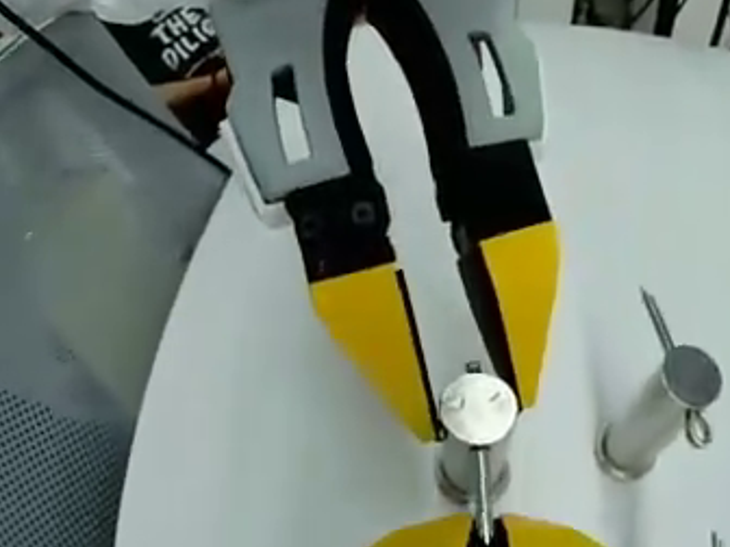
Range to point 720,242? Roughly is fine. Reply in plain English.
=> Point 720,242 sits about 20 centimetres away.
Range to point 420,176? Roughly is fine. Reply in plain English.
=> Point 420,176 sits about 27 centimetres away.
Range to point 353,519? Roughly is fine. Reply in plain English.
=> Point 353,519 sits about 15 centimetres away.
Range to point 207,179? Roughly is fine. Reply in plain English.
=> Point 207,179 sits about 29 centimetres away.
